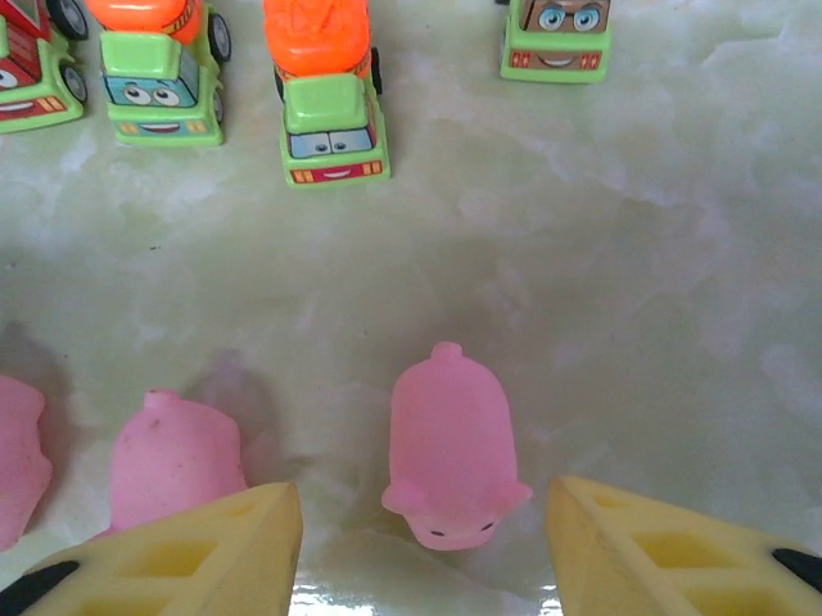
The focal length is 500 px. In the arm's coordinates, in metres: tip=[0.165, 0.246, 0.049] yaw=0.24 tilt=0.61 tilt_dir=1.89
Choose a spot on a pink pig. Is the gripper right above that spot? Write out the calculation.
Pink pig: pixel (452, 449)
Going straight down, the gripper lands at: (427, 488)
Error right in the picture ≈ 0.006 m
Error up in the picture ≈ 0.008 m
Picture right, in the arm's axes = (cos(yaw), sin(yaw)) = (cos(0.24), sin(0.24)) = (0.971, 0.238)
Picture up, in the arm's axes = (-sin(yaw), cos(yaw)) = (-0.238, 0.971)
Move = error right × picture right + error up × picture up = 0.006 × (0.971, 0.238) + 0.008 × (-0.238, 0.971) = (0.004, 0.009) m
Goal = tip + move = (0.165, 0.246) + (0.004, 0.009) = (0.169, 0.255) m
Distance to move = √(0.004² + 0.009²) = 0.010 m
Lined up (within 0.02 m)? 0.010 < 0.02, so yes
